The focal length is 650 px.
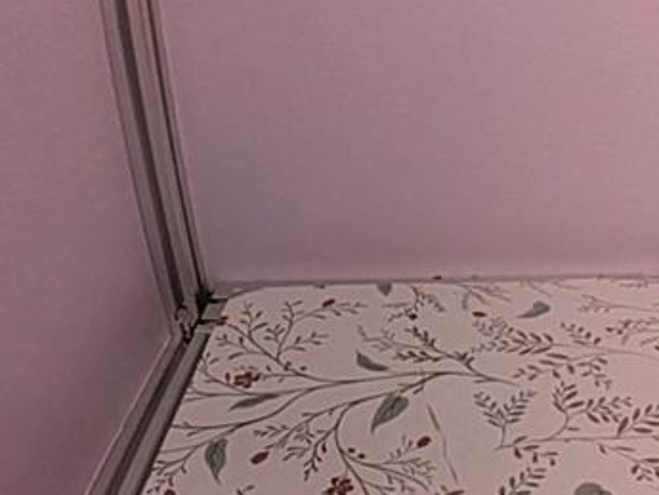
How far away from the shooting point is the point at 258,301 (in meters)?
0.463

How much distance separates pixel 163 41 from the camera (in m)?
0.441

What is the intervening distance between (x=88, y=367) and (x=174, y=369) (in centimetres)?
6.0

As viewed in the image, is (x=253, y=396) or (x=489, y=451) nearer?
(x=489, y=451)

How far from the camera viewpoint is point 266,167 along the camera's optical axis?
47.5cm

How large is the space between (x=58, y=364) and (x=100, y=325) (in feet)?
0.185

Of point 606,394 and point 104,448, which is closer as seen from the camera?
point 606,394

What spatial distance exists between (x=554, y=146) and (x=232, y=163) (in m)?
0.233

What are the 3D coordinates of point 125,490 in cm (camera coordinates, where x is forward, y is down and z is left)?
(31.0, 12.3, 10.8)

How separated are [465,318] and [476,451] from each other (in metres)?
0.123

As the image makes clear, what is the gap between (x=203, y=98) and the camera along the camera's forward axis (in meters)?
0.458

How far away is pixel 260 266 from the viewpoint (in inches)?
20.09

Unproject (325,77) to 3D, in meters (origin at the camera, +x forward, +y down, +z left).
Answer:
(0.440, -0.117, 0.003)

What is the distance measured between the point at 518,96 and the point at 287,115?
161 mm

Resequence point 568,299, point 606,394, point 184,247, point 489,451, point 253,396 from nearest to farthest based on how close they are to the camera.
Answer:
point 489,451 < point 606,394 < point 253,396 < point 568,299 < point 184,247

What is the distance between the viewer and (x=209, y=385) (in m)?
0.382

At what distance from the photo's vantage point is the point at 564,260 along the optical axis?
0.472 m

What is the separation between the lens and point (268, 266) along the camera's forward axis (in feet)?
1.672

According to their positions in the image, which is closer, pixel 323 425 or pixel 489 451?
pixel 489 451

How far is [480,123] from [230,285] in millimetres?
229

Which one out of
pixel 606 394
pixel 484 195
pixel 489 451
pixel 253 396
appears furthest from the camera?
pixel 484 195

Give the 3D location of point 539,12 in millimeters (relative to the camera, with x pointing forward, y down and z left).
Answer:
(399, -158, -136)

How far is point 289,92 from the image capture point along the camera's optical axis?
0.448 metres
